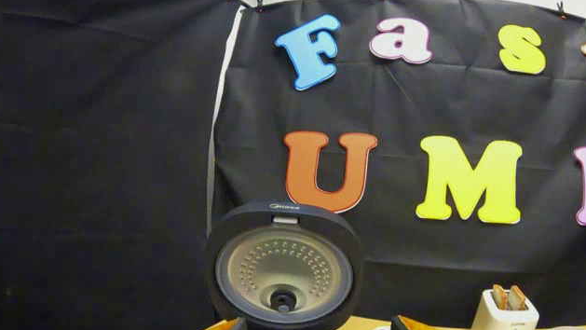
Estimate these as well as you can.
1. Estimate the camera's range to the spot at x=358, y=245. Report lengths in cm. Round it. Spell it out.
Thirty-six centimetres
2. Estimate the real-world distance between the spot at x=356, y=226 and the spot at x=223, y=13. Report lengths in cm. Round it. Spell it out.
One hundred four centimetres
3. From where this photo was taken, how far away is the spot at x=317, y=53 (cm)? Round it. Spell it out.
One hundred centimetres
4. Between the spot at x=419, y=280 and the spot at x=223, y=13, which is further from where the shot was taken?
The spot at x=223, y=13
5. Say the depth of the spot at x=356, y=226. Report lengths in cm. Round it. Spell it out.
Eighty-five centimetres
6. The spot at x=205, y=167 nearer to the lens than the spot at x=440, y=50? Return a boolean.
False
7. Not the pixel distance, the real one: how far is the spot at x=317, y=53 from the spot at x=440, y=50 (cm)? Round it. Spell it out.
Forty-two centimetres
